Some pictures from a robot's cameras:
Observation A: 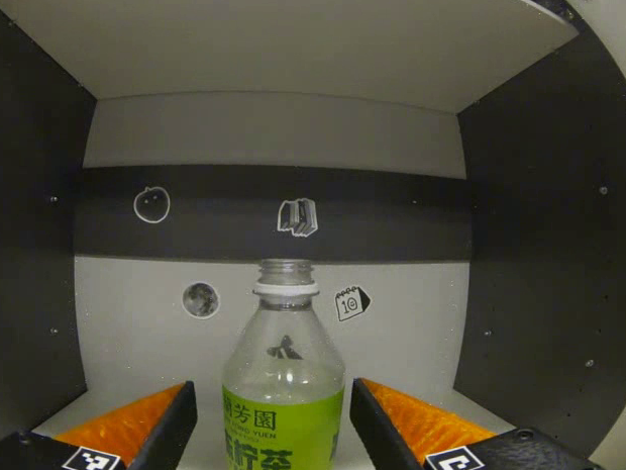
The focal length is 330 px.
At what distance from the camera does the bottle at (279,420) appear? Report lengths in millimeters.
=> ~113 millimetres.
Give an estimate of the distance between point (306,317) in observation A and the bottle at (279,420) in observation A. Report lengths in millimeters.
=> ~54 millimetres.
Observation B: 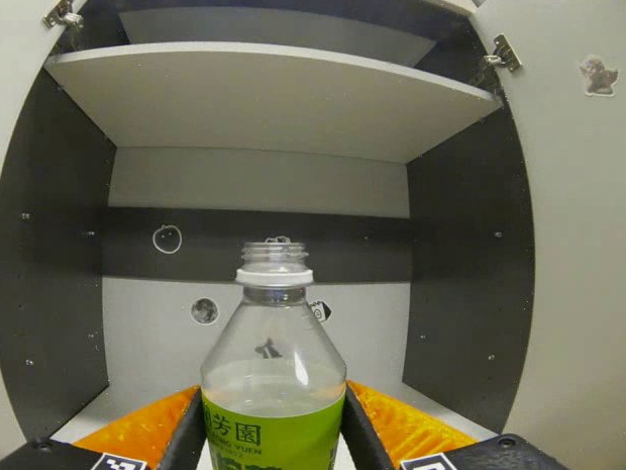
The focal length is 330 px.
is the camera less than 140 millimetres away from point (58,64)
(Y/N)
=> N.
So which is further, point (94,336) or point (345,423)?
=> Point (94,336).
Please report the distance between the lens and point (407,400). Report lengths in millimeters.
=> ~418 millimetres.
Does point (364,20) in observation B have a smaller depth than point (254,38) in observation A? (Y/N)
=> N.
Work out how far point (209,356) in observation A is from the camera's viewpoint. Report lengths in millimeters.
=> ~309 millimetres.
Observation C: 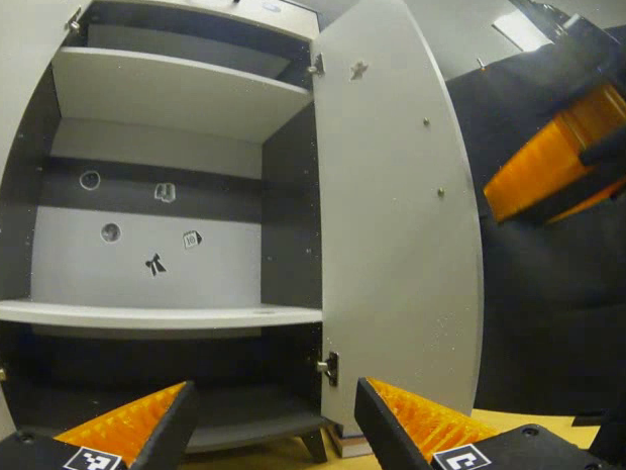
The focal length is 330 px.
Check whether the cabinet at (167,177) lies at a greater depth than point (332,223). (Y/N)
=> Y.
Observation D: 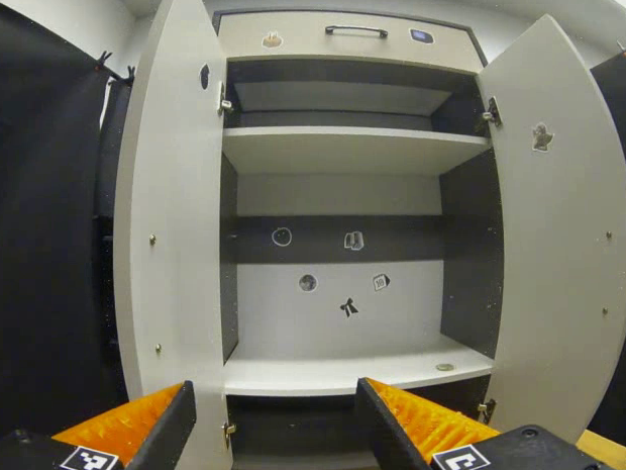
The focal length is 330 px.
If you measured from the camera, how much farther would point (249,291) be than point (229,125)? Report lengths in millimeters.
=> ~172 millimetres.
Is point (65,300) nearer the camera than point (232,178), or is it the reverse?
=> Point (232,178).
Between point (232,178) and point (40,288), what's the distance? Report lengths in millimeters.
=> ~648 millimetres.
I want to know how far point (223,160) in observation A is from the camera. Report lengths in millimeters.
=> ~328 millimetres.
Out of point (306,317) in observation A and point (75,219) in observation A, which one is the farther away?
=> Point (75,219) in observation A.
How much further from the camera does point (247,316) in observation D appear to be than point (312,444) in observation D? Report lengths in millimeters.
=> ~175 millimetres.
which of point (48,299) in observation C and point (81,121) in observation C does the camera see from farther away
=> Point (81,121) in observation C.
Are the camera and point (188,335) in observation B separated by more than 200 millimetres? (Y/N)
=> Y.
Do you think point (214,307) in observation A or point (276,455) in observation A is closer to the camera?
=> Point (276,455) in observation A.
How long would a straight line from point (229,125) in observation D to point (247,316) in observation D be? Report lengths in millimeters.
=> ~447 millimetres.
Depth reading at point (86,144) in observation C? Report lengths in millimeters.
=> ~511 millimetres.
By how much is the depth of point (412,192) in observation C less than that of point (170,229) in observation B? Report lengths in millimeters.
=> 72 millimetres.
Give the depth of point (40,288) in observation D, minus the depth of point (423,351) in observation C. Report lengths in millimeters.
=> 332 millimetres.
